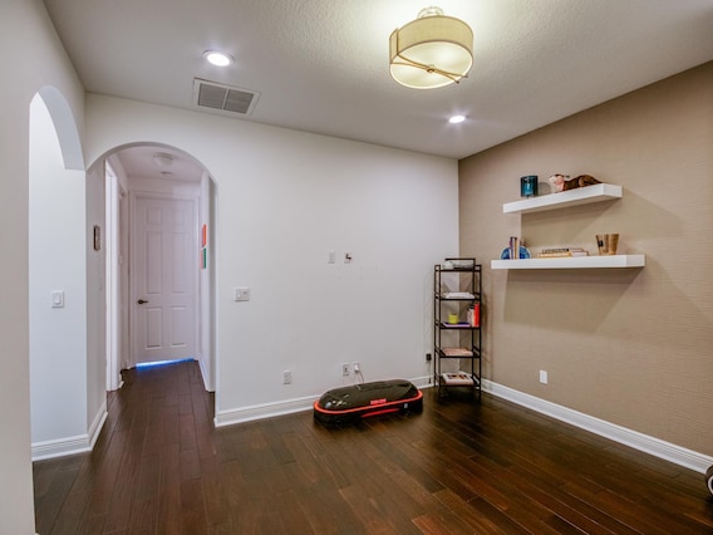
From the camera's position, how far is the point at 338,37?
2138 millimetres

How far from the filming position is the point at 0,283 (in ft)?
4.68

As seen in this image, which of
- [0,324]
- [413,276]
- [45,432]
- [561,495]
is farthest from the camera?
[413,276]

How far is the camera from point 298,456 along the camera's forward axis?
8.76 ft

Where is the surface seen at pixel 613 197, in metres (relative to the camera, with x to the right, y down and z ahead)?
(1.94, -0.52, 2.86)

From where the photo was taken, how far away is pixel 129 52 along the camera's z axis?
2.28 m

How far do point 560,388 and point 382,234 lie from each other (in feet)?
7.16

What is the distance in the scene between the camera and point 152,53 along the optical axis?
2301 millimetres

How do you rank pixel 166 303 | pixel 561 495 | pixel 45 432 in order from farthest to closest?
pixel 166 303, pixel 45 432, pixel 561 495

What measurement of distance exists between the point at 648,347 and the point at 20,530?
373cm

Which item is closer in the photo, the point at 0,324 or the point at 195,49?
the point at 0,324

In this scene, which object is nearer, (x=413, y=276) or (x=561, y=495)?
(x=561, y=495)

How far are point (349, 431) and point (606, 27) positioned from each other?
3.17 metres

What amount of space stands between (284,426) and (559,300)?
8.61ft

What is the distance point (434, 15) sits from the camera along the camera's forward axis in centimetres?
177

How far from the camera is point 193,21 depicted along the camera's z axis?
202 centimetres

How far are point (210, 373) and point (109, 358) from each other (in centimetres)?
113

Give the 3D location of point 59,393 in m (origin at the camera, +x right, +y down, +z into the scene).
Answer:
(-2.07, 0.88, 2.62)

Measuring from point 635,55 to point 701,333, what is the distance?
1.81 metres

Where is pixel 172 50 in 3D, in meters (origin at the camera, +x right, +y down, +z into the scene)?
(-1.11, -1.31, 2.27)

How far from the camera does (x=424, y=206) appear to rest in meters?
4.26

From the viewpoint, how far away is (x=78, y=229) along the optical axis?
266 centimetres
